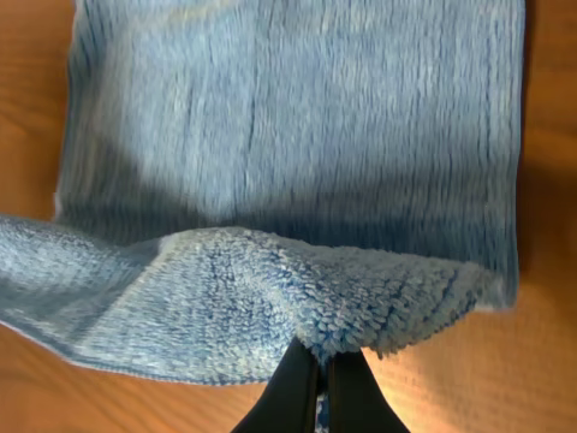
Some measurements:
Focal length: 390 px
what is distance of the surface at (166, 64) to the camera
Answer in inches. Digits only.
9.9
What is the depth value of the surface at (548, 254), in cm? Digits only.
13.7
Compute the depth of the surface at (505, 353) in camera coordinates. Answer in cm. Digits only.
14.2
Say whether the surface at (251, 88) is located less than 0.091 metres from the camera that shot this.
No.
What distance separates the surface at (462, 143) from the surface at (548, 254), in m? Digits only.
0.055
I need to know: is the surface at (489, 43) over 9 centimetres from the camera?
Yes.
